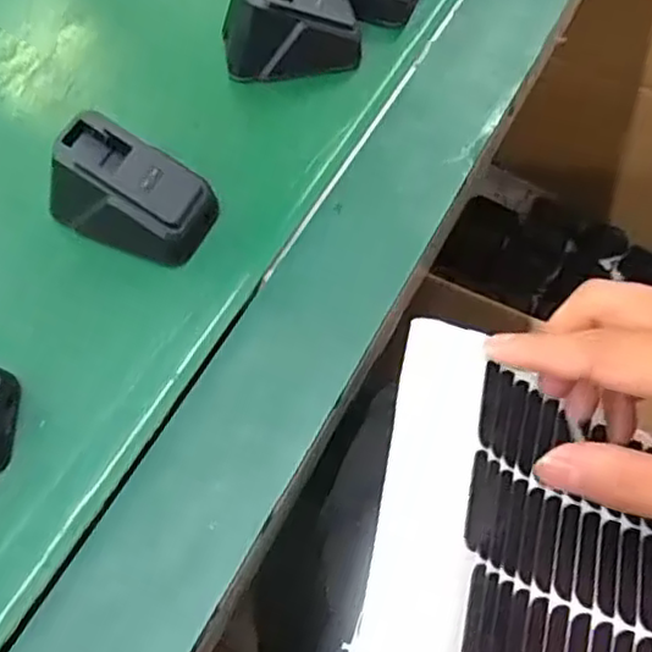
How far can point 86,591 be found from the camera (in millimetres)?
240

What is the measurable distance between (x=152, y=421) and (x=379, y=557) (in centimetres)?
10.0

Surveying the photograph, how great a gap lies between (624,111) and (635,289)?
651 millimetres

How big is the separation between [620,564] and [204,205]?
0.737 ft

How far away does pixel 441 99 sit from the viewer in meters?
0.36

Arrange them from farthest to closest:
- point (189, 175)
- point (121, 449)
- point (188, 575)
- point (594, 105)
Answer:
point (594, 105), point (189, 175), point (121, 449), point (188, 575)

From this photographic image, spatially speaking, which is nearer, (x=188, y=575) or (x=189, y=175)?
(x=188, y=575)

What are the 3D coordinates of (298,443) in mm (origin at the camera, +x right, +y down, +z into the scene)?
(-11, 45, 282)

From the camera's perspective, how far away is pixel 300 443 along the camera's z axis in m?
0.28

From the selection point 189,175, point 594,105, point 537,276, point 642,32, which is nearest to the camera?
point 189,175

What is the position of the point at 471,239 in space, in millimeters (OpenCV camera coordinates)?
(202, -119, 1009)

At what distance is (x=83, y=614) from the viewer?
0.24 m

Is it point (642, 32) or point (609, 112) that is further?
point (609, 112)

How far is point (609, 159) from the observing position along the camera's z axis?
905mm

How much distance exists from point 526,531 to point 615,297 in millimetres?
98

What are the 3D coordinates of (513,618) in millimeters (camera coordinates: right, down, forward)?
(69, 108, 273)

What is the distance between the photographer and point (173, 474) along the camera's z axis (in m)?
0.26

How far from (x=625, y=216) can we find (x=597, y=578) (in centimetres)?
76.6

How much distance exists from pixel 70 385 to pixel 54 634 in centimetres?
9.2

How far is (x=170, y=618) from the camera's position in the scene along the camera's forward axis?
0.793 feet

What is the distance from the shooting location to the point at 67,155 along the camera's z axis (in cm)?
29.3

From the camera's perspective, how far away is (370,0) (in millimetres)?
384

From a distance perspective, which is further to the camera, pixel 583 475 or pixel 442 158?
pixel 442 158
